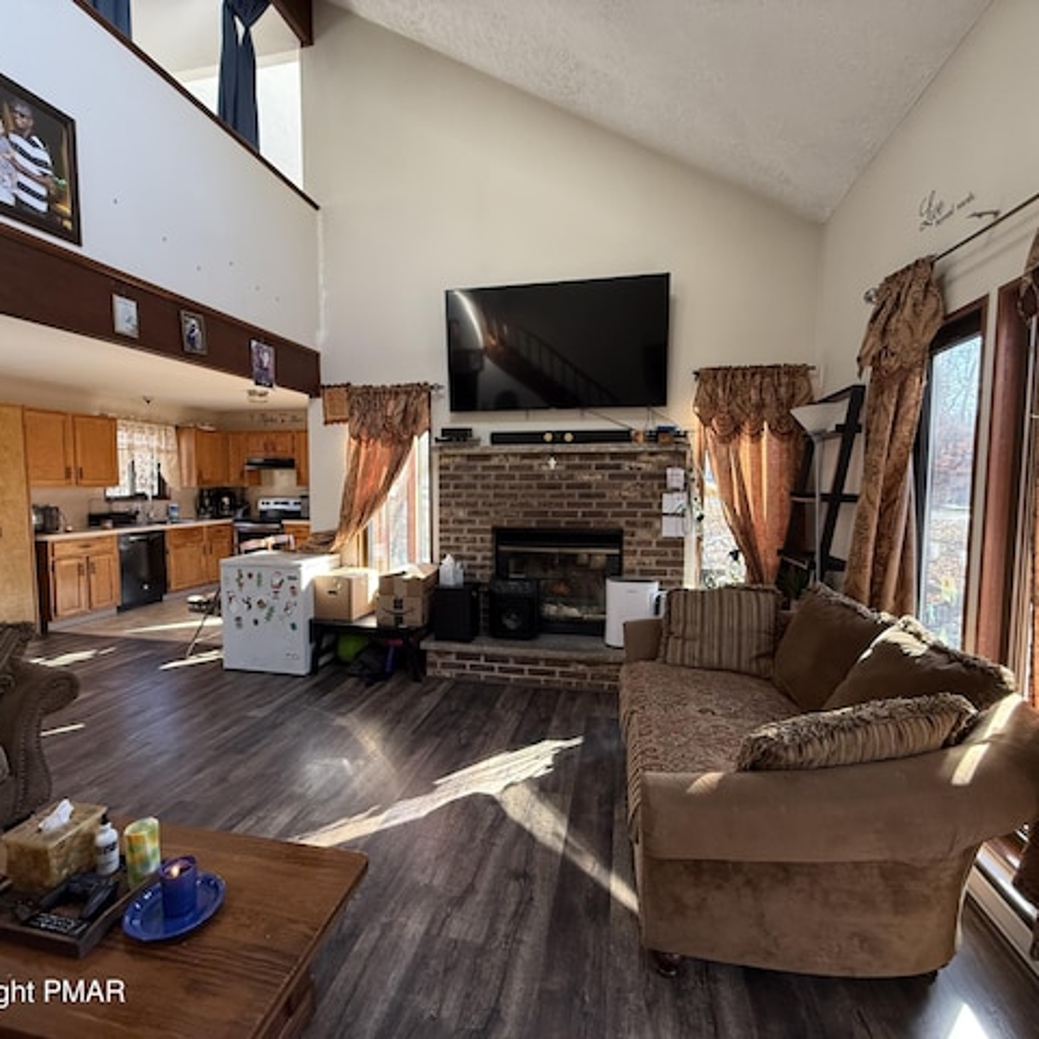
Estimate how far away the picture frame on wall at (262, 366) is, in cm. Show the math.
Edge pixels: (262, 341), (264, 387)
Actual size parallel to the image plane ≈ 32.1 cm
Apparent size = √((264 − 262)² + (387 − 341)²) = 46 px
Focal length ≈ 580 px
Distance from the camera = focal length × actual size ÷ apparent size = 580 × 32.1 ÷ 46 = 404.7 cm
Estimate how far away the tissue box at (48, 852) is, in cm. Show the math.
Edge pixels: (4, 870), (107, 809)
Actual size parallel to the image plane ≈ 28.0 cm
Apparent size = √((107 − 4)² + (870 − 809)²) = 120 px
Distance from the camera = focal length × actual size ÷ apparent size = 580 × 28.0 ÷ 120 = 135.3 cm
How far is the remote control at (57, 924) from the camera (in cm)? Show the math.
Edge pixels: (28, 920), (85, 929)
Actual size parallel to the image plane ≈ 12.4 cm
Apparent size = √((85 − 28)² + (929 − 920)²) = 58 px
Distance from the camera = focal length × actual size ÷ apparent size = 580 × 12.4 ÷ 58 = 124.0 cm
